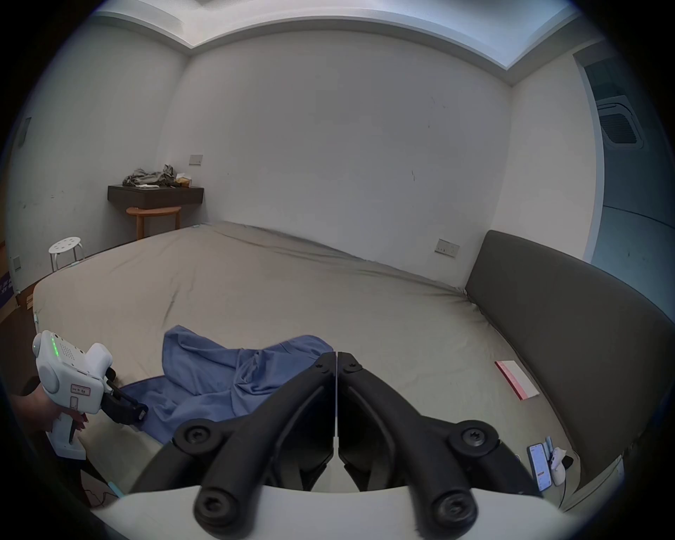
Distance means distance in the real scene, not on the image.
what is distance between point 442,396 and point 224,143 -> 199.9 centimetres
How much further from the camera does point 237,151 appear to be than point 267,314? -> 69.0 centimetres
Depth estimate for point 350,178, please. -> 122.9 centimetres
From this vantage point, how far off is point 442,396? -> 40.7 centimetres
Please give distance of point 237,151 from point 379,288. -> 145.1 centimetres
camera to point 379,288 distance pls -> 96.8 centimetres
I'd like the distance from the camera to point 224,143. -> 124.4 centimetres
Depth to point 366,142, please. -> 113.4 centimetres
